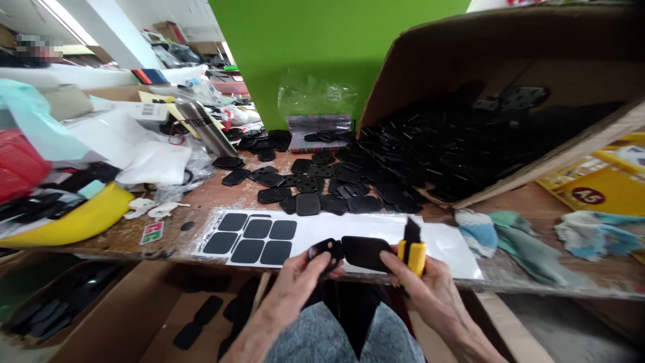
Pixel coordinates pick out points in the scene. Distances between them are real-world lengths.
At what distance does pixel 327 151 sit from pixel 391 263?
0.486 meters

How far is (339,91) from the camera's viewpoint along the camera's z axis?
511 millimetres

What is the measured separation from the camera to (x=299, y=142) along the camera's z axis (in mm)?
591

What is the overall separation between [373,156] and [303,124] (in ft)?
1.100

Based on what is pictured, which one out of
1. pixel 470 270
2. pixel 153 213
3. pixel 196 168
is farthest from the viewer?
pixel 196 168

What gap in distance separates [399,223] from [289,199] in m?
0.274

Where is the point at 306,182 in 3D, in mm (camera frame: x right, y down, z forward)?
(-56, 9, 451)

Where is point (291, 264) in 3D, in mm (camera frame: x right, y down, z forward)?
(-47, 154, 217)

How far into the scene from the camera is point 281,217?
37.8 centimetres

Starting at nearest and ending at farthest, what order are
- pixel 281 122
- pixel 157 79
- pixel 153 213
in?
pixel 153 213, pixel 281 122, pixel 157 79

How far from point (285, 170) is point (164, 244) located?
36.1 cm

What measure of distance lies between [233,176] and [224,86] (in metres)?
1.041

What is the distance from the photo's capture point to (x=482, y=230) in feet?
1.042

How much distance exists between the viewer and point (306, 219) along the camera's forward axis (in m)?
0.375

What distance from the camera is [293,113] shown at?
0.576 metres

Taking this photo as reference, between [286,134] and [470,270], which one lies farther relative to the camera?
[286,134]

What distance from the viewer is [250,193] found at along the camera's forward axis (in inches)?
17.56

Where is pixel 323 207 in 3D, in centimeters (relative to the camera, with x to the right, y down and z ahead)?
(-0.6, 8.9, 39.4)

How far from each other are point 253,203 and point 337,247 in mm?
275

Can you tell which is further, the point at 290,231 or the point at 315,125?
the point at 315,125

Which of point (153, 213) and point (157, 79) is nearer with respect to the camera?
point (153, 213)

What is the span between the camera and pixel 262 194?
0.428 metres

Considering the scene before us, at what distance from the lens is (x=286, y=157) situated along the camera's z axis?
581 mm
